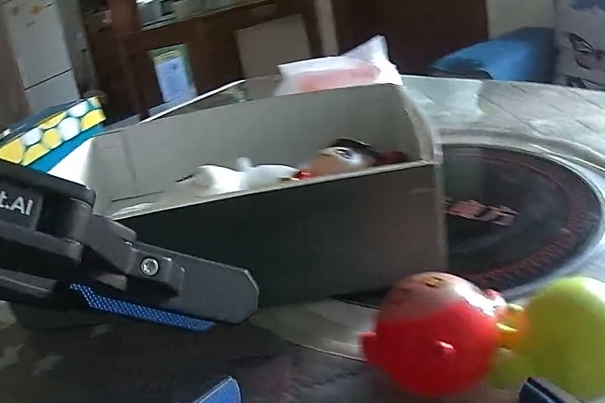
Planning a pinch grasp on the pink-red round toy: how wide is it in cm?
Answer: 4.5 cm.
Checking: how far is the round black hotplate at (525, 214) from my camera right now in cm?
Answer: 33.4 cm.
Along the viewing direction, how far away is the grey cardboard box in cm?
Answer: 25.6 cm.
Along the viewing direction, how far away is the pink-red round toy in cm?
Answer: 17.5 cm.
